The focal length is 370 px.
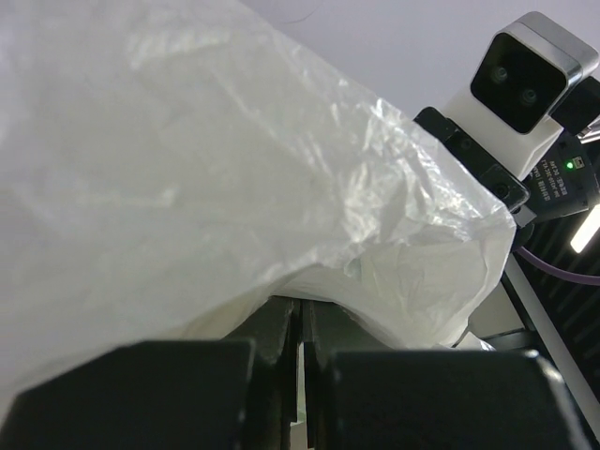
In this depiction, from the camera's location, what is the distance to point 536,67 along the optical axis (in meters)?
0.16

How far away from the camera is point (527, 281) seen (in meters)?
3.89

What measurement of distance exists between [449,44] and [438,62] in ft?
0.10

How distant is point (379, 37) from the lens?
1.879 ft

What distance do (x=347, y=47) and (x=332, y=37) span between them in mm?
32

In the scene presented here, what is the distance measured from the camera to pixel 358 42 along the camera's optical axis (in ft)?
1.89

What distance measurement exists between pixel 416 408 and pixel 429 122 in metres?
0.18

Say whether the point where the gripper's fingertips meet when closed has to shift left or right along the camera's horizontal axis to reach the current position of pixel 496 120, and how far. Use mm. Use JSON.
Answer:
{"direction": "right", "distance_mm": 101}

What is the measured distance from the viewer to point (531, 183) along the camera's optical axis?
0.23 meters

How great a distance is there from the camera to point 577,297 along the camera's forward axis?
3.19 m

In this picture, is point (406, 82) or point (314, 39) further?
point (406, 82)

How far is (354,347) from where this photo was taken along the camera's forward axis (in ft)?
0.11

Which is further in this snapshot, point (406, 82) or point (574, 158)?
point (406, 82)

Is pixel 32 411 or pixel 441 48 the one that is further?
pixel 441 48

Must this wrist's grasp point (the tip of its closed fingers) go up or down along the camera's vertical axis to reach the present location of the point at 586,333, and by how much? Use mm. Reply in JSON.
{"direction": "down", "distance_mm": 898}

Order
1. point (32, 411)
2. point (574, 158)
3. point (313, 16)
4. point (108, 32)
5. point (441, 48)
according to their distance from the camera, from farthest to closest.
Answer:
1. point (441, 48)
2. point (313, 16)
3. point (574, 158)
4. point (108, 32)
5. point (32, 411)

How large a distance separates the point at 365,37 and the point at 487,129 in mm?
449

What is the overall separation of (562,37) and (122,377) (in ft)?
0.68

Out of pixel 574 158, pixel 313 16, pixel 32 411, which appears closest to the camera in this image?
pixel 32 411

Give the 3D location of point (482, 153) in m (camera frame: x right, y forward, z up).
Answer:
(0.091, 0.187, 0.037)

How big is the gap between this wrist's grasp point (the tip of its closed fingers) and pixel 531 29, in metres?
0.15

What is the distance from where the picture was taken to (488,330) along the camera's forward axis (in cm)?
377.7

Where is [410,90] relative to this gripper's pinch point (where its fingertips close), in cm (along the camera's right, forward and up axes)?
(19.2, 51.3, 26.5)

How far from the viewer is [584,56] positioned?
157mm

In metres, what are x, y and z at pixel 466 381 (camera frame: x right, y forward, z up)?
(0.014, 0.032, -0.014)

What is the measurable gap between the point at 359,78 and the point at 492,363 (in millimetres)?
651

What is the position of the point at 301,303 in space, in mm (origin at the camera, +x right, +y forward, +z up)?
(-1, 105, -22)
